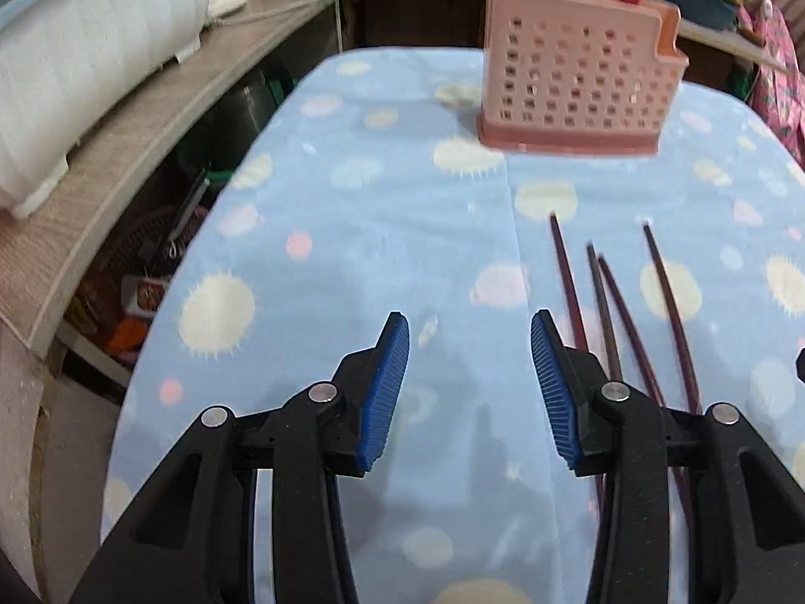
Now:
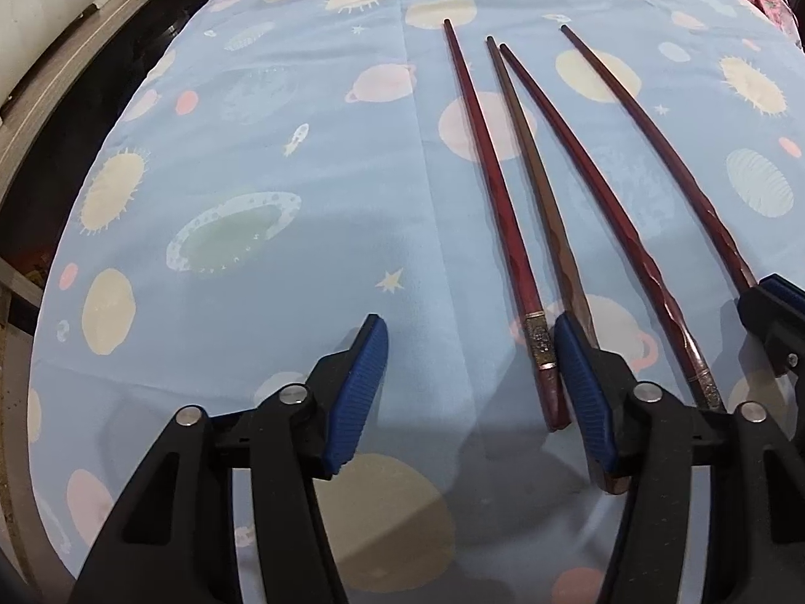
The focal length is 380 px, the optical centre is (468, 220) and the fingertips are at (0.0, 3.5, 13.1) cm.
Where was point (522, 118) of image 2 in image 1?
[613, 342]
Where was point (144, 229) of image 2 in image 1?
[263, 380]
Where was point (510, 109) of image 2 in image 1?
[604, 330]
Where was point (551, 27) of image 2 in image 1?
[638, 231]
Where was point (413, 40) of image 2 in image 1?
[524, 234]
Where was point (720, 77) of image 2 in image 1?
[763, 281]
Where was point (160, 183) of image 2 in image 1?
[279, 335]
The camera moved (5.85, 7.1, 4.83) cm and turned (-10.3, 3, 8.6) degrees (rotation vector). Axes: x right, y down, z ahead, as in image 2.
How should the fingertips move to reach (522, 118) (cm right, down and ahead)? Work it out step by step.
Match in image 1: (613, 342)
Lens distortion: too large to triangulate
Depth by eye ≈ 17.7 cm
Right of the camera ≈ 2.6 cm
Down from the camera ≈ -4.9 cm
Offset = (right, down, depth) − fingertips = (2.6, -4.9, 17.7) − (0.0, 3.5, 13.1) = (2.6, -8.4, 4.6) cm
Is that point where the fingertips would close? no
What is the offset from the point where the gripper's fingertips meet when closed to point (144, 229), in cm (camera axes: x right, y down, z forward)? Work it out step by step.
Match in image 1: (263, 380)
Lens distortion: too large to triangulate
Depth by eye ≈ 14.6 cm
Right of the camera ≈ -17.2 cm
Down from the camera ≈ 0.5 cm
Offset = (right, down, depth) − fingertips = (-17.2, 0.5, 14.6) − (0.0, 3.5, 13.1) = (-17.2, -3.0, 1.5) cm
Is that point where the fingertips would close? no
